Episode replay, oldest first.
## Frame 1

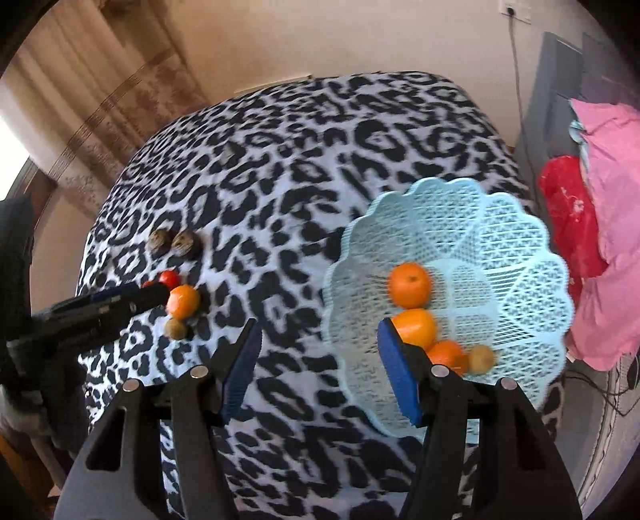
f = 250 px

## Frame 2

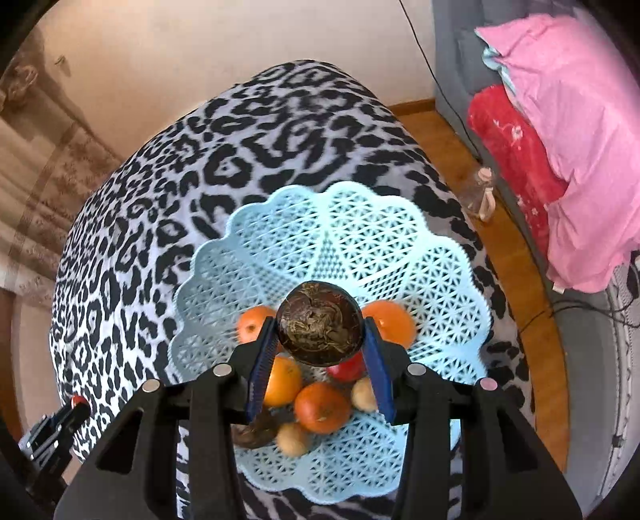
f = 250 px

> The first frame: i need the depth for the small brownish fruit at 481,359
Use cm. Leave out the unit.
15.7
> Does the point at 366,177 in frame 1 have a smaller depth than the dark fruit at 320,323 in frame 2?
Nope
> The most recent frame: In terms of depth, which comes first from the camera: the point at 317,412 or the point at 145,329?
point at 317,412
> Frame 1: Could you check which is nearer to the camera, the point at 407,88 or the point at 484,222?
point at 484,222
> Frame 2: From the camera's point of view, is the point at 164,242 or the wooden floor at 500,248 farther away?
wooden floor at 500,248
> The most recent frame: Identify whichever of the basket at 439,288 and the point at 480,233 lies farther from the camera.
point at 480,233
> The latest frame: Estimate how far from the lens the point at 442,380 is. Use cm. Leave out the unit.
6.9
